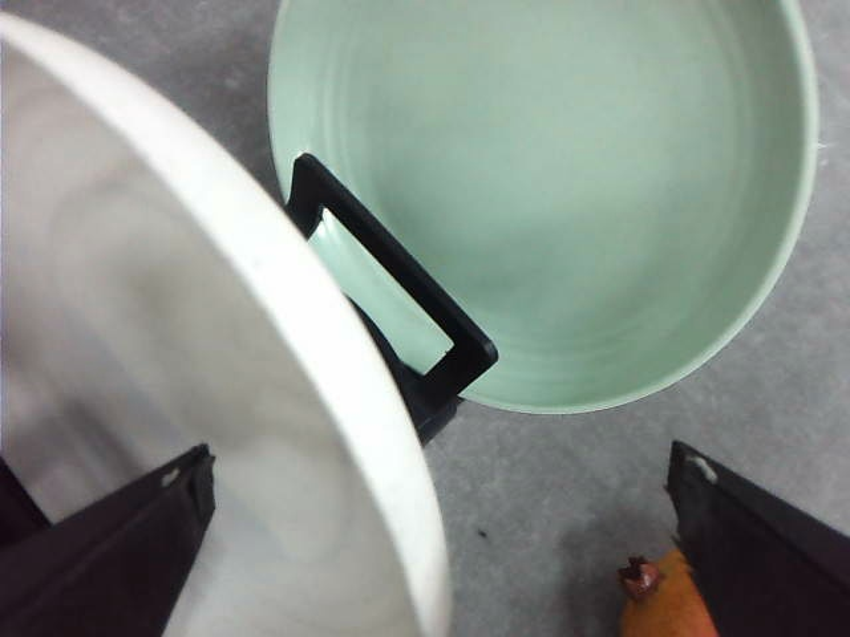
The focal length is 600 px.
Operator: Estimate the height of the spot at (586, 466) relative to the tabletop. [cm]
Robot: roughly 0.0 centimeters
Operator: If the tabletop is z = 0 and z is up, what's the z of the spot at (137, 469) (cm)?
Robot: roughly 4.3 centimeters
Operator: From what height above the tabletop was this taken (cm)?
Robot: roughly 27.8 centimeters
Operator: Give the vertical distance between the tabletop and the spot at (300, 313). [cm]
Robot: roughly 19.5 centimeters
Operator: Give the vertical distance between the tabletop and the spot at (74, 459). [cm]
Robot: roughly 2.8 centimeters
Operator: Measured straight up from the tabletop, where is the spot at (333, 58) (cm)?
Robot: roughly 7.7 centimeters
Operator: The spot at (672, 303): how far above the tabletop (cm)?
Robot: roughly 10.4 centimeters
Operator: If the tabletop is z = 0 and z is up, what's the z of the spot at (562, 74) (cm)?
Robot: roughly 12.0 centimeters
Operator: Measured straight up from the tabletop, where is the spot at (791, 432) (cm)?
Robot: roughly 0.0 centimeters
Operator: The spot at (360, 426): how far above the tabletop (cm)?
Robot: roughly 18.9 centimeters
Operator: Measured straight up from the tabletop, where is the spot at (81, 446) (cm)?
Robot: roughly 3.1 centimeters
